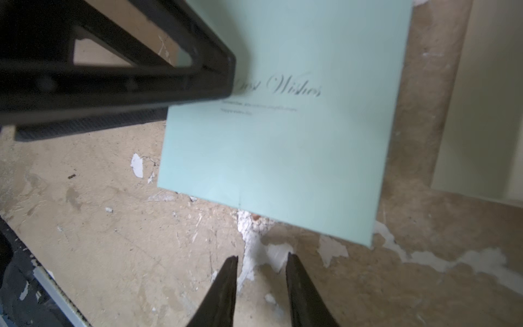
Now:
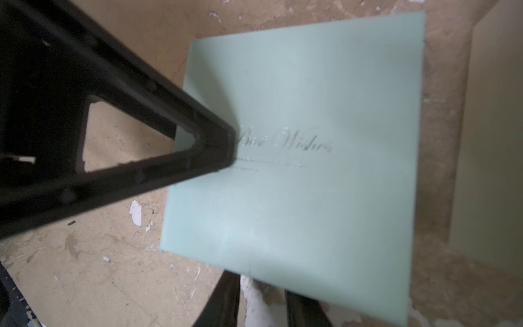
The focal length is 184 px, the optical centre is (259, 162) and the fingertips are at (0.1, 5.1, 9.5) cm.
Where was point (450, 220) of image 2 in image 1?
[435, 166]
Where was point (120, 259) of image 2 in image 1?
[123, 209]
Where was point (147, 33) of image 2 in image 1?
out of view
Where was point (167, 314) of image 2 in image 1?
[170, 257]
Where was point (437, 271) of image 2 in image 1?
[418, 211]
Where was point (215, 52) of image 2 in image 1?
out of view
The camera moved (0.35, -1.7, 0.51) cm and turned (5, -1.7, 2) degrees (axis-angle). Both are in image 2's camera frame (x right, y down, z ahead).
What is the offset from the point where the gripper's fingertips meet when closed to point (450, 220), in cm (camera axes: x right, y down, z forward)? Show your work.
In image 1: (435, 166)
Lens distortion: small, but non-square pixels can throw off triangulation
Estimated depth ~ 7.9 cm
Right of the camera ~ 8.2 cm
Down from the camera ~ 2.3 cm
From the fingertips = (right, down, depth) - fingertips = (8.2, 2.3, 7.9) - (0.1, 5.1, 9.5) = (8.1, -2.8, -1.6) cm
Between the fingers? no
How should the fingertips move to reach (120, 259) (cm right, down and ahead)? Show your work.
In image 1: (123, 209)
Lens distortion: small, but non-square pixels can throw off triangulation
Estimated depth ~ 13.6 cm
Right of the camera ~ -10.3 cm
Down from the camera ~ 6.6 cm
From the fingertips = (right, down, depth) - fingertips = (-10.3, 6.6, 13.6) - (0.1, 5.1, 9.5) = (-10.4, 1.5, 4.1) cm
Between the fingers? no
